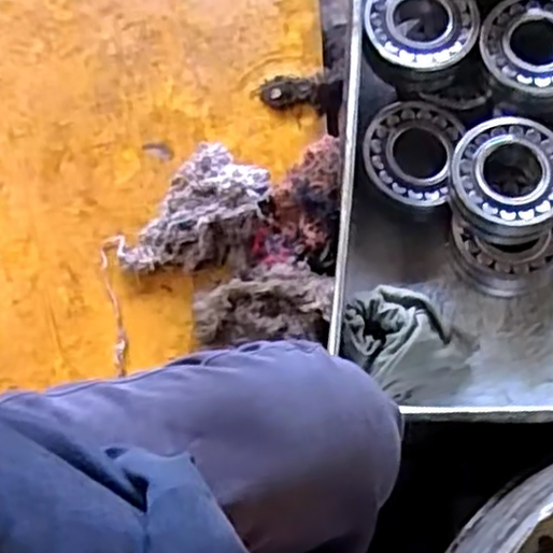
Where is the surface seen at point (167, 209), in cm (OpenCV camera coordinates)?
(-12.2, -7.5, 89.3)

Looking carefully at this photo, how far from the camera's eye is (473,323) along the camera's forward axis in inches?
28.36

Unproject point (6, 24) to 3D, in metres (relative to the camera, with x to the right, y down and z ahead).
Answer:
(-0.344, -0.325, 1.057)

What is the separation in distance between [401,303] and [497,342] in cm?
11.9

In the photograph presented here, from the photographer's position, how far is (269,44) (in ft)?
3.163

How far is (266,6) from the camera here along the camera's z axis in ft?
3.232

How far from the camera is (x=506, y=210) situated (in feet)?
2.183

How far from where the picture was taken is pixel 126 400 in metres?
0.386

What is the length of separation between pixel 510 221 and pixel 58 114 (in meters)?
0.601

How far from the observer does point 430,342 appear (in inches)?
26.31

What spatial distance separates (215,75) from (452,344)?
1.565ft

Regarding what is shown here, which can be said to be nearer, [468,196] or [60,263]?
[468,196]

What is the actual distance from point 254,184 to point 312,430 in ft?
1.784

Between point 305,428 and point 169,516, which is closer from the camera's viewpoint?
point 169,516

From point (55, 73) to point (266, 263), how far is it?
0.400 metres

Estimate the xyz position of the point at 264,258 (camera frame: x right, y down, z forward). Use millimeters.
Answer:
(-11, -18, 852)

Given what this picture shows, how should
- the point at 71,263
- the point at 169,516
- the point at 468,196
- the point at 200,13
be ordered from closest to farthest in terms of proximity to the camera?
the point at 169,516, the point at 468,196, the point at 71,263, the point at 200,13

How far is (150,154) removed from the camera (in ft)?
3.105

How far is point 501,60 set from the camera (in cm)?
71.1

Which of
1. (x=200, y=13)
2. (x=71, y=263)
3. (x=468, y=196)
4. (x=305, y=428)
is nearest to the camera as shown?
(x=305, y=428)

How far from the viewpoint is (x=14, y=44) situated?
102.6 centimetres

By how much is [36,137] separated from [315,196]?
1.238 ft
